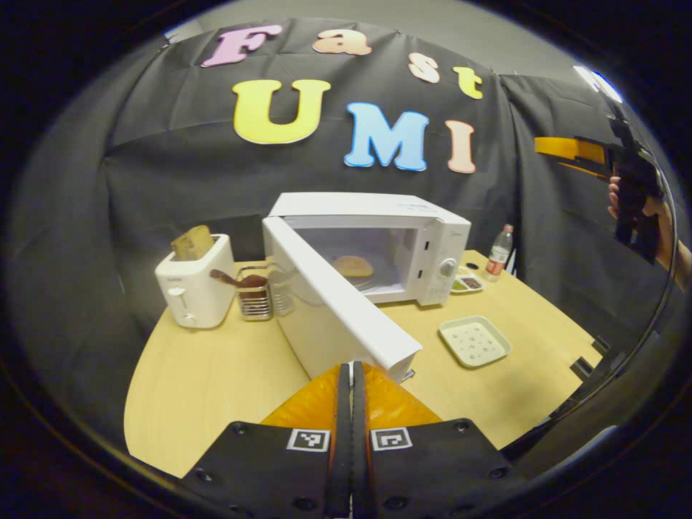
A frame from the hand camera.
How far is it from the bench at pixel (212, 375) over to pixel (422, 374)?
A) 33 inches B) 8 inches C) 16 inches
Answer: C) 16 inches
Which is closer to where the photo was taken from, the food at pixel (352, 266) or the bench at pixel (212, 375)?
A) the food B) the bench
Answer: B) the bench
Check whether pixel (185, 349) lies at a greater depth than pixel (362, 169).
A) No B) Yes
Answer: A) No
what depth is pixel (422, 374) at
A) 21 inches B) 15 inches C) 11 inches D) 30 inches
Answer: B) 15 inches
Please give distance of pixel (492, 287) from the food at pixel (352, 266).
A) 20 inches B) 38 inches C) 71 inches
Answer: A) 20 inches
does the camera sit more than 10 inches from pixel (250, 278)
A) Yes B) No
Answer: A) Yes
quick check: pixel (492, 287) or pixel (499, 307) closer to cam?
A) pixel (492, 287) B) pixel (499, 307)
Answer: B) pixel (499, 307)
